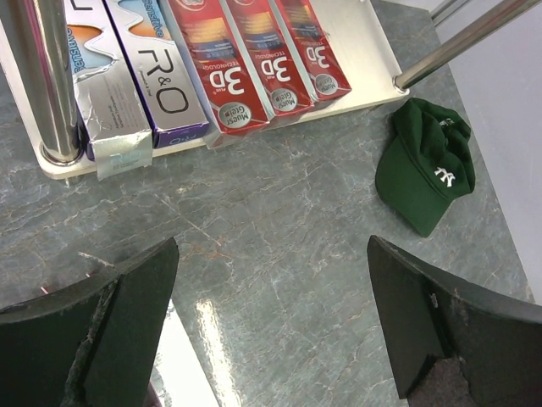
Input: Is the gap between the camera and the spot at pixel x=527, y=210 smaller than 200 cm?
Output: Yes
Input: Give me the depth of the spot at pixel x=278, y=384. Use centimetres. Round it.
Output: 38 cm
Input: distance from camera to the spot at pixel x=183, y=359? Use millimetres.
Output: 306 mm
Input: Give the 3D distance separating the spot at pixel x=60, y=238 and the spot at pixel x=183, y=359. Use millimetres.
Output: 163 mm
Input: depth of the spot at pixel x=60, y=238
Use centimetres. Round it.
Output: 31 cm
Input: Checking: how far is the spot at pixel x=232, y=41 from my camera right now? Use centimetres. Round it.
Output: 33 cm
